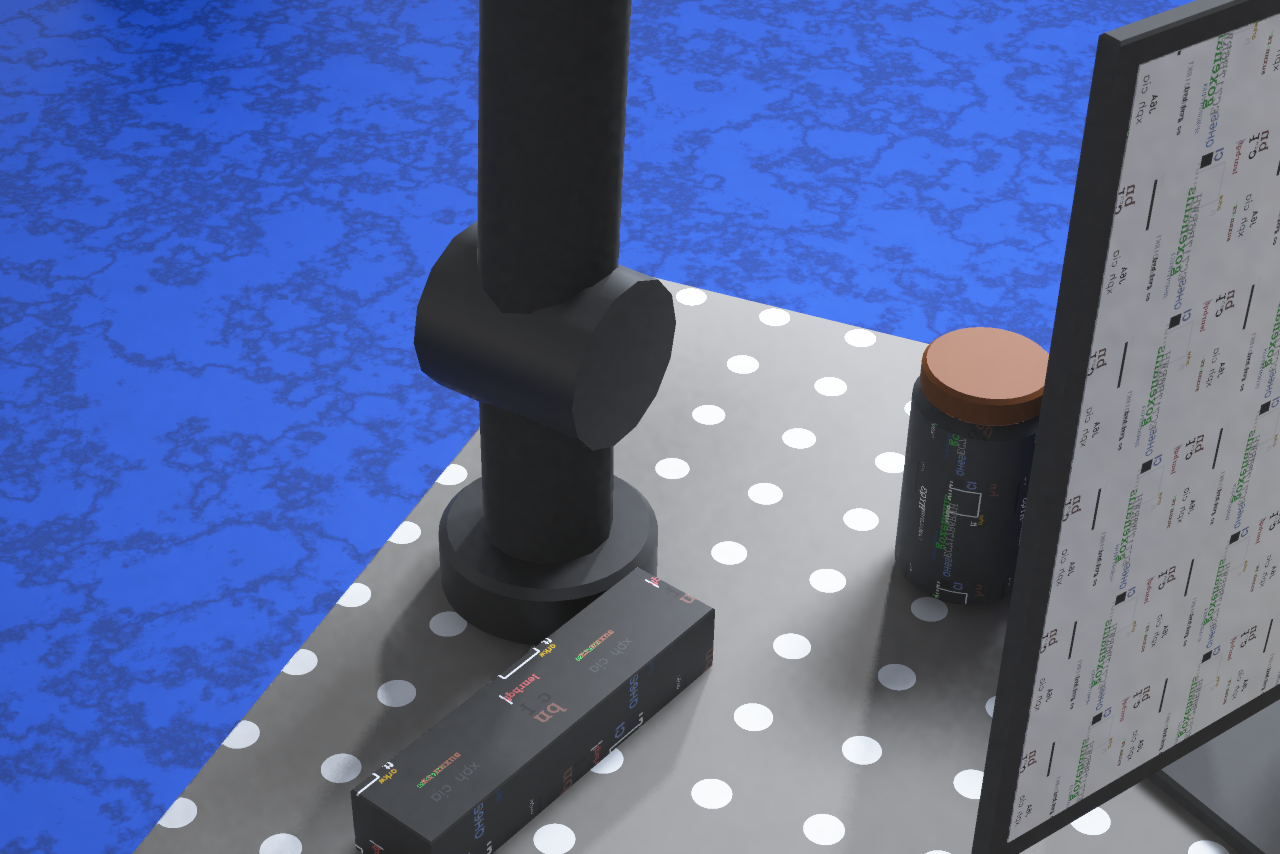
Not the pixel distance, the real one: how far is the box at pixel 538,724 from the jar at pixel 969,463? (Unit: m) Leave out the unit.
Answer:
0.230
Is the jar at pixel 969,463 at less than 0.7 meters from the camera?
Answer:
No.
Relative to the camera, is pixel 1124,23 farther off than the box at pixel 538,724?
Answer:
Yes.
Which of pixel 1253,224 and pixel 69,55 is the camera farther from?
Answer:
pixel 69,55
